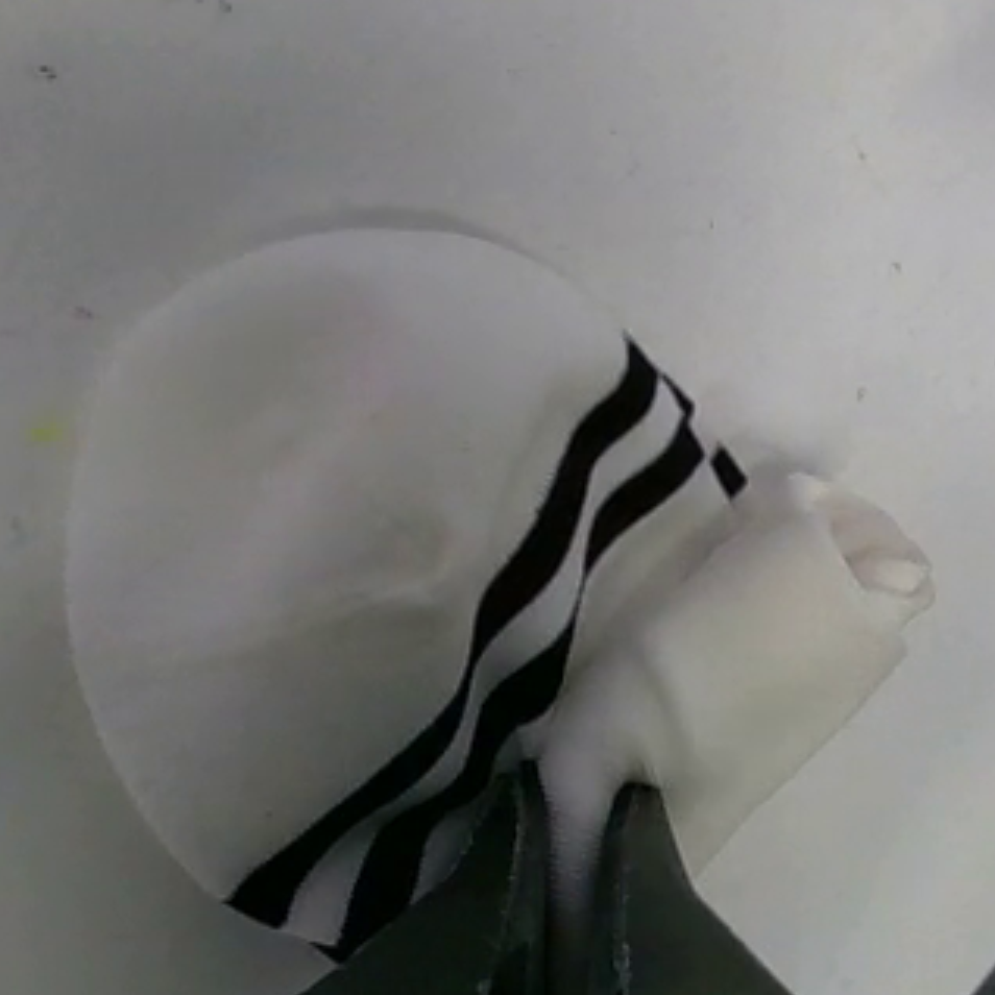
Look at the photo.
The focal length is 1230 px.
the white sock depth from viewpoint: 5.2 inches.
grip width for the white sock: 3.4 inches.
